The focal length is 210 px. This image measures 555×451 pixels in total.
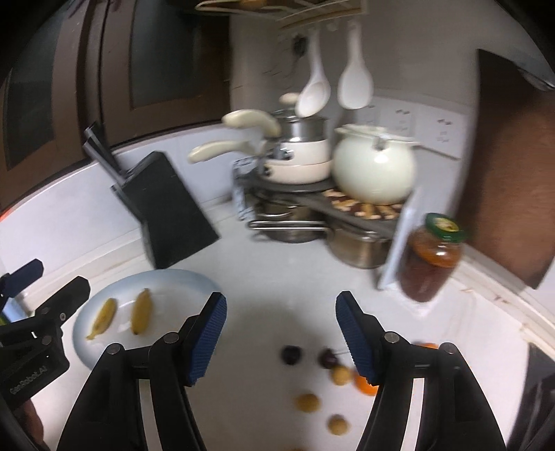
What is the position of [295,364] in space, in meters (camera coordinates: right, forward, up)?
(0.020, 0.255, -0.171)

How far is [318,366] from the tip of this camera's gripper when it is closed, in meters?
0.189

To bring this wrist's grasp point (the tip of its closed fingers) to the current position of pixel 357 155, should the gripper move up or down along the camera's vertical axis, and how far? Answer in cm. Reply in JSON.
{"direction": "up", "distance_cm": 17.1}

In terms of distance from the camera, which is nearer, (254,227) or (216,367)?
(216,367)

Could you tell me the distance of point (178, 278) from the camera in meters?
0.367

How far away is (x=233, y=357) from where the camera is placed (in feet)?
0.861

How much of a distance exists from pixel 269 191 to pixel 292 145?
107mm

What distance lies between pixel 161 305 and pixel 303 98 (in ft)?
1.560

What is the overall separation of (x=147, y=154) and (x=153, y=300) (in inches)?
12.18

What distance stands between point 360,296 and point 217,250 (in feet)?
1.036

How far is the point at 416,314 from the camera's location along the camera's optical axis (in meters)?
0.303

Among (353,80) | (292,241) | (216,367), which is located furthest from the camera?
(292,241)

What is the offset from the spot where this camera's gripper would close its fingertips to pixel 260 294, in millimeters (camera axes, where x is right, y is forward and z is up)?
(-36, 234, -61)

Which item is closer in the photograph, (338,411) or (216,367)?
(338,411)

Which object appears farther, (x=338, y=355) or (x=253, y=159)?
(x=253, y=159)

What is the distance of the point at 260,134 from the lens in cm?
54.4

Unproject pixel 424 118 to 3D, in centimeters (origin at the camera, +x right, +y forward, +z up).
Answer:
(28.6, 30.2, 23.9)

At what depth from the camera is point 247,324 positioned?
312mm

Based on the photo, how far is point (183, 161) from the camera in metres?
0.449

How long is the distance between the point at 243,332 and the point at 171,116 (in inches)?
20.40

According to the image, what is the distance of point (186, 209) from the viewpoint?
397 millimetres

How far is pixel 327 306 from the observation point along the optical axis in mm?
338

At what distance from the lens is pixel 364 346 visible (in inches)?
2.86

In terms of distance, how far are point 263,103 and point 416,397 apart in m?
0.693

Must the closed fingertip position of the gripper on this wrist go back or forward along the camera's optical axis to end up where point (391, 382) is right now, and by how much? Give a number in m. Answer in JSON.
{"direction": "back", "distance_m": 0.079}

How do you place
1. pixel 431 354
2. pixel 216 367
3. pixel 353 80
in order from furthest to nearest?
pixel 353 80 > pixel 216 367 > pixel 431 354

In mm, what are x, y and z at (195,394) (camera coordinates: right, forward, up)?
(-112, 208, -204)
